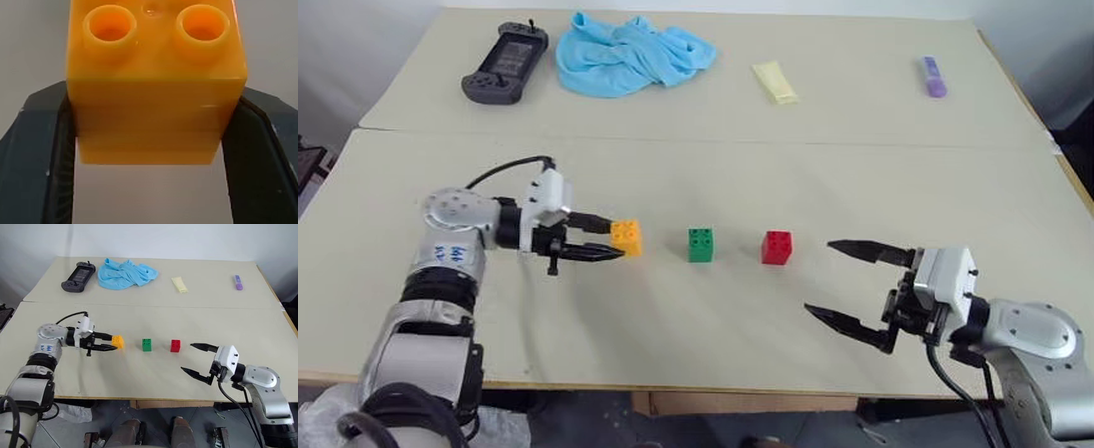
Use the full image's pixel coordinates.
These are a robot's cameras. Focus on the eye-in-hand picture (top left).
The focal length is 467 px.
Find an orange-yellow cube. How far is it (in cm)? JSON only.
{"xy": [154, 54], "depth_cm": 8.5}
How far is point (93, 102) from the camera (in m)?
0.088
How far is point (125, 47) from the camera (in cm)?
8.2
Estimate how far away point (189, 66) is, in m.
0.083
